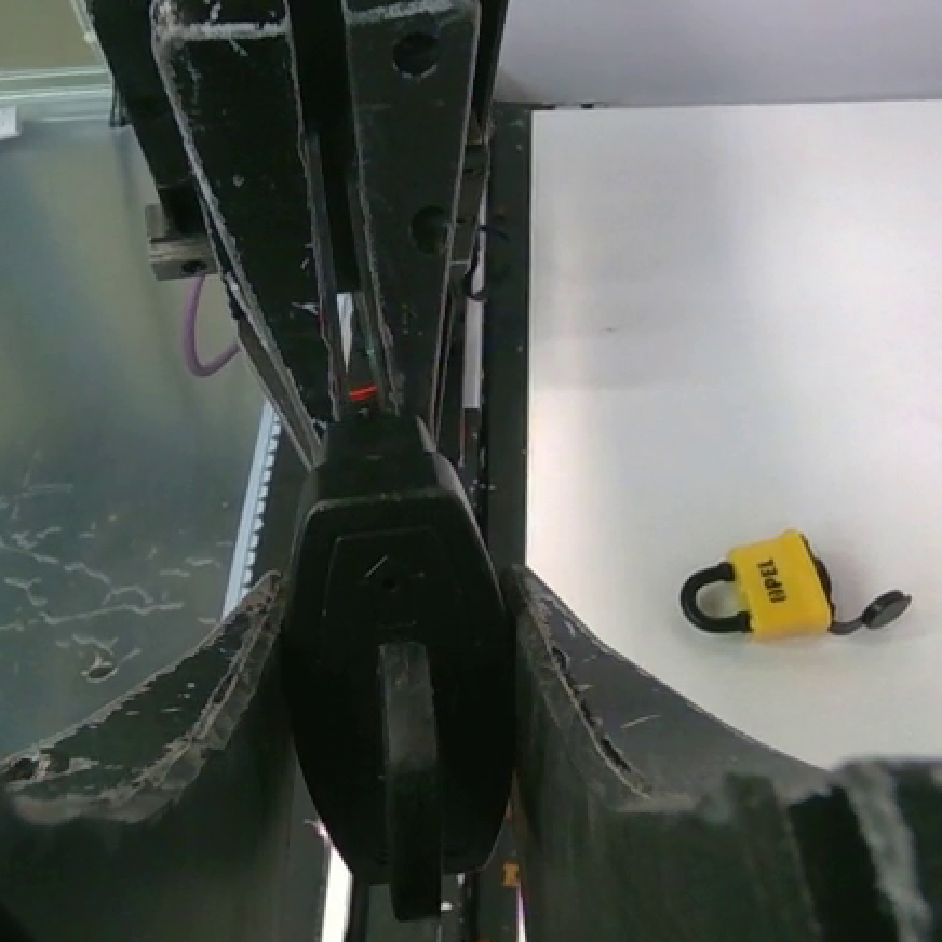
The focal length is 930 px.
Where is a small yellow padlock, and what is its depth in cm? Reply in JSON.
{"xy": [774, 569], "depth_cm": 43.6}
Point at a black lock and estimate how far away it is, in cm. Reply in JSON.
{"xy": [398, 644], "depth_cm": 11.9}
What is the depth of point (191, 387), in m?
0.576
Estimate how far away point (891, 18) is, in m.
0.703
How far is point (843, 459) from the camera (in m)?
0.501
